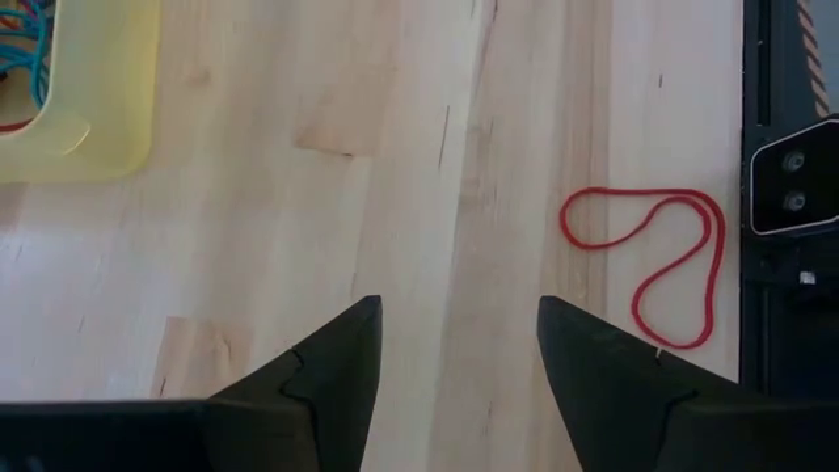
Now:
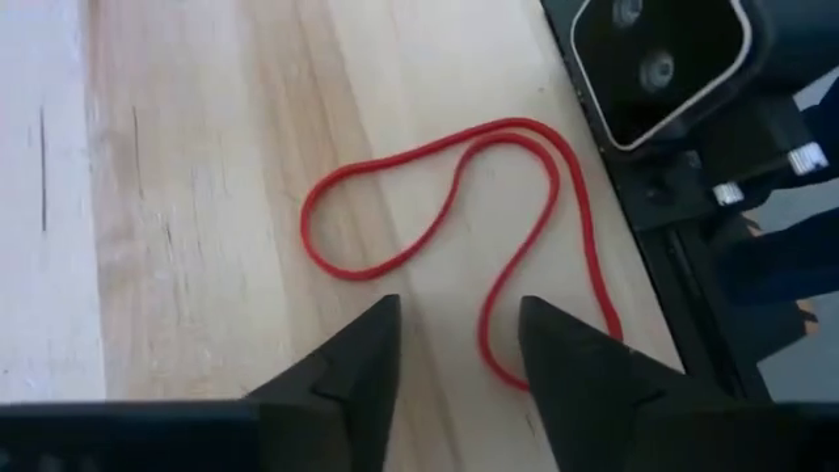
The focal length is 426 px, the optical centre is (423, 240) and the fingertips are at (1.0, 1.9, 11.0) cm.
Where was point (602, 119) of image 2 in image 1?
[750, 212]
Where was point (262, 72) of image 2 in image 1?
[564, 114]
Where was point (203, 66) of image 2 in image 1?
[534, 102]
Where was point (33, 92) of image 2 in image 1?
[446, 93]
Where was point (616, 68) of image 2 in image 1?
[771, 191]
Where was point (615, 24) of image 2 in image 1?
[782, 167]
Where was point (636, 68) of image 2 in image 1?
[783, 195]
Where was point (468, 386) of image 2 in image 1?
[620, 323]
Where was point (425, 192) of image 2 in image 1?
[631, 214]
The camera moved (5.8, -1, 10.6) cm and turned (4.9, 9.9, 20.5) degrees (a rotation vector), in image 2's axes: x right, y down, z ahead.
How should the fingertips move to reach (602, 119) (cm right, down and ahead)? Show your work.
In image 1: (750, 212)
Lens distortion: too large to triangulate
Depth ≈ 11.5 cm
Right of the camera = (x - centre x) · depth / focal length = (602 - 423) · 11.5 / 426 = 4.8 cm
Down from the camera = (y - centre y) · depth / focal length = (119 - 240) · 11.5 / 426 = -3.3 cm
Offset = (right, down, depth) - fingertips = (4.8, -3.3, 11.5) - (1.0, 1.9, 11.0) = (3.8, -5.2, 0.5) cm
Is that point where the fingertips would close? no
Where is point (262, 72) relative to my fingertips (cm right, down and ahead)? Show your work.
In image 1: (564, 114)
Lens distortion: small
Corrected for the turn = (564, 114) rotated by (-4.9, -9.9, -20.5) degrees = (442, 129)
Shift in x = 442 - 262 = 180 px
Pixels from centre = 442 - 423 = 19 px
Depth = (focal length · move right - pixels from centre · move ahead) / shift = (426 · 5.8 - 19 · 10.6) / 180 = (2470.8 - 201.4) / 180 = 2269.4 / 180 = 12.6 cm
Right of the camera = (x - centre x) · depth / focal length = (262 - 423) · 12.6 / 426 = -4.8 cm
Down from the camera = (y - centre y) · depth / focal length = (72 - 240) · 12.6 / 426 = -5.0 cm
Offset = (right, down, depth) - fingertips = (-4.8, -5.0, 12.6) - (1.0, 1.9, 11.0) = (-5.8, -6.9, 1.6) cm
Is that point where the fingertips would close? no
